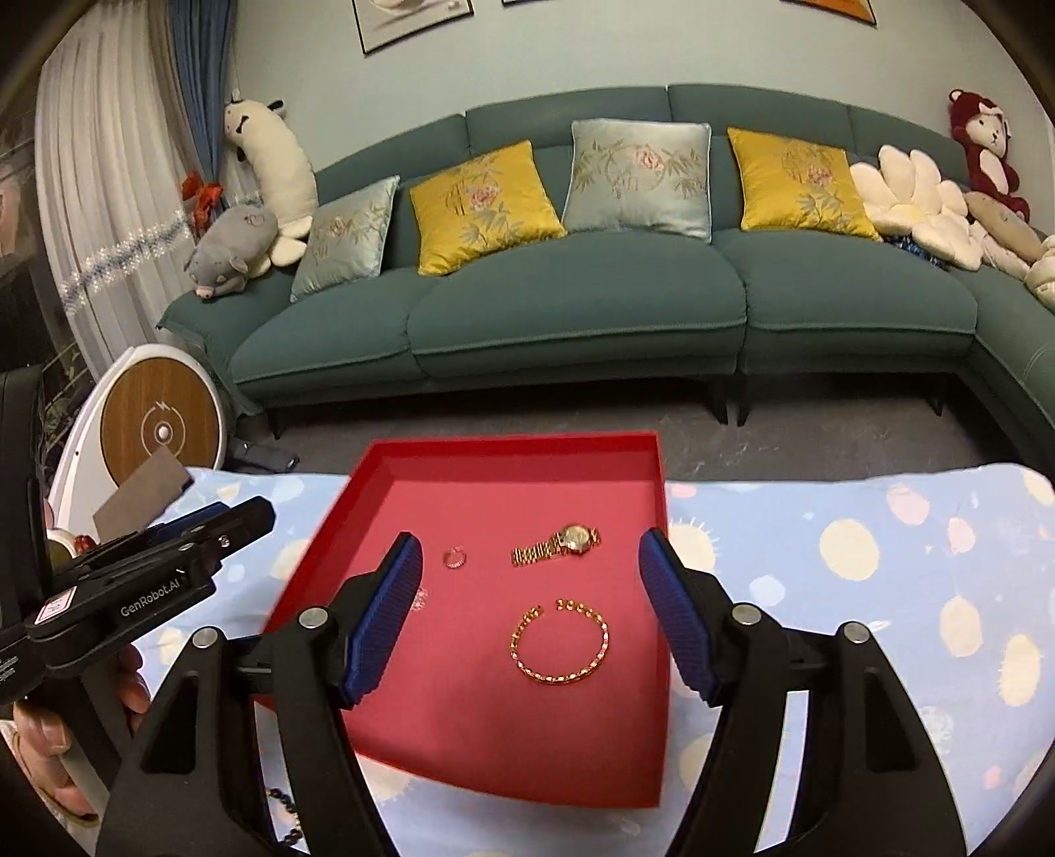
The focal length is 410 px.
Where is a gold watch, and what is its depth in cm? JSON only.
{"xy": [558, 544], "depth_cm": 27.3}
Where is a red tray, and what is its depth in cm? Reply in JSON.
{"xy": [515, 452], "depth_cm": 31.8}
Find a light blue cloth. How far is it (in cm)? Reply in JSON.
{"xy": [858, 561], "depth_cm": 20.0}
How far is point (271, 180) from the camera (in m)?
1.277
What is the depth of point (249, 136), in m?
1.144
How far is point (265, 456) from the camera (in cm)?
112.9
